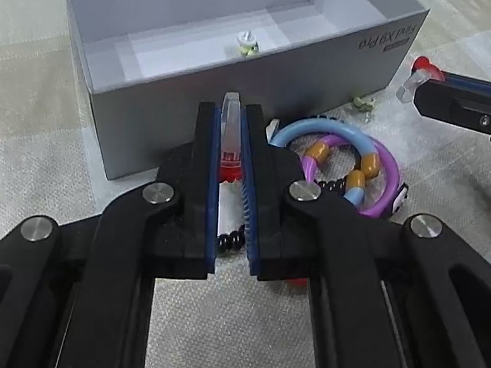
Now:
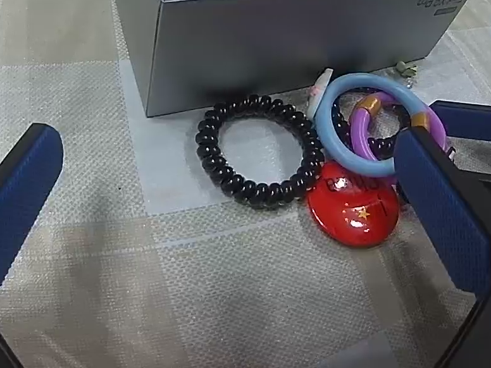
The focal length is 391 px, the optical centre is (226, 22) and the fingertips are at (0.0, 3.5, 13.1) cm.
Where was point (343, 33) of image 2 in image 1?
[287, 85]
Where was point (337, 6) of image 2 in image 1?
[275, 65]
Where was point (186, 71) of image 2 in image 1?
[132, 141]
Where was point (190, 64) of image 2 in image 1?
[134, 135]
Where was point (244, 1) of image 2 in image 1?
[175, 80]
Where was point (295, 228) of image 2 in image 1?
[248, 272]
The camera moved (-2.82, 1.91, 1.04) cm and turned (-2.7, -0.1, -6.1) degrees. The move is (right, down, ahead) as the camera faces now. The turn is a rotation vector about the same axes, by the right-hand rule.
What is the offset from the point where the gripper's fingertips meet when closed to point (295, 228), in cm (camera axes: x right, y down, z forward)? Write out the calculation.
Same point in image 1: (248, 272)
Lens distortion: too large to triangulate
Depth ≈ 13.4 cm
Right of the camera ≈ 2.7 cm
Down from the camera ≈ 7.9 cm
From the fingertips = (right, down, depth) - fingertips = (2.7, 7.9, 13.4) - (0.0, 3.5, 13.1) = (2.7, 4.4, 0.3) cm
Between the fingers? no
